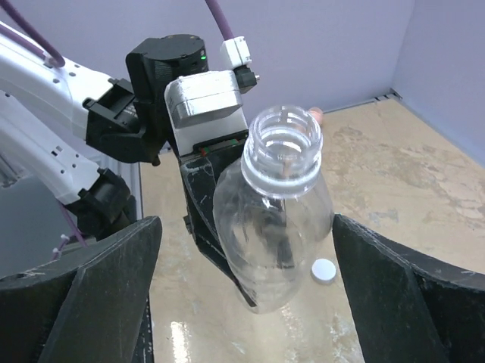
The left/right gap between the gripper fingers and the small bottle at (273,209) measures 13 mm to the right.
